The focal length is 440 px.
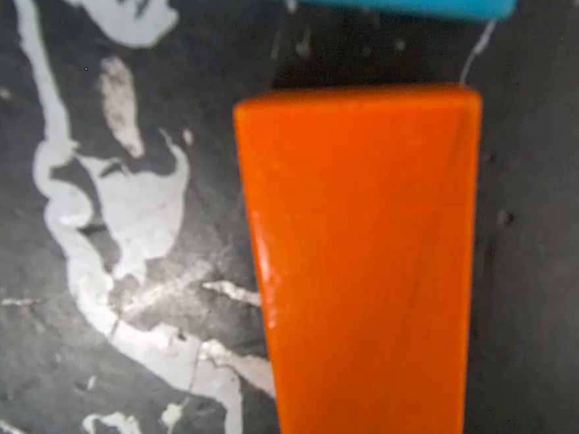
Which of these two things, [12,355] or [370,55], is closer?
[370,55]

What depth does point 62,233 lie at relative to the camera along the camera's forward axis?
0.265 feet

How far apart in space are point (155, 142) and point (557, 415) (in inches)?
3.48

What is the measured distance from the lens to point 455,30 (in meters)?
0.061

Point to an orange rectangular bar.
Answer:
[363,301]

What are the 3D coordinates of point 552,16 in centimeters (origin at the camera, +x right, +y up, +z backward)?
(3.7, 2.7, -5.9)

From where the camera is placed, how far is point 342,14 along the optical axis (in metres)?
0.063

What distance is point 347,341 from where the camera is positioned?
61 mm

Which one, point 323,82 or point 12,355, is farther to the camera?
point 12,355

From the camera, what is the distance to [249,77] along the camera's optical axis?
6.8 centimetres

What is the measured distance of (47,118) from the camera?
0.075m

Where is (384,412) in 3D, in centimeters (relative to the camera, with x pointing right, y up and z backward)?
(1.5, -2.8, -6.5)

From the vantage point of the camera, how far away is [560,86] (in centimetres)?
6.1

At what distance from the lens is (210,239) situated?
0.254ft

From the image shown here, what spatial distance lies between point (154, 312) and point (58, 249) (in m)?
0.017

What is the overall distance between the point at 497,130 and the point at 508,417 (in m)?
0.055

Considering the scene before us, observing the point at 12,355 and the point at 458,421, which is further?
the point at 12,355

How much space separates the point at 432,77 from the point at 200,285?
0.050 m
